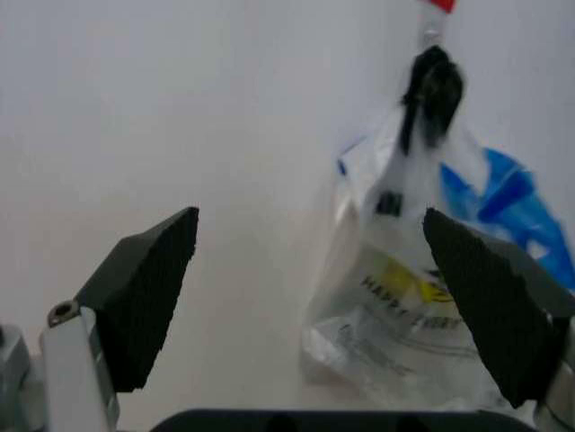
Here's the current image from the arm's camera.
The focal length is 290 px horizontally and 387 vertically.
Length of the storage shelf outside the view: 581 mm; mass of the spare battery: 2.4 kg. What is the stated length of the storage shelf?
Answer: 581 mm
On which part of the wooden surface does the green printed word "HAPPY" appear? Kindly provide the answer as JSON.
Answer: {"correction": "The word \"HAPPY\" is printed in dark lettering, not green, and it appears on the clear plastic packaging rather than on a wooden surface."}
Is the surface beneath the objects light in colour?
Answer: Yes, it is light.
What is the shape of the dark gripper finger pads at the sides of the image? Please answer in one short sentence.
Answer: The finger pads are angular and roughly wedge-shaped.
Could you check if the surface at (260, 201) is closer to the camera than 100 cm? (Y/N)
Answer: Y
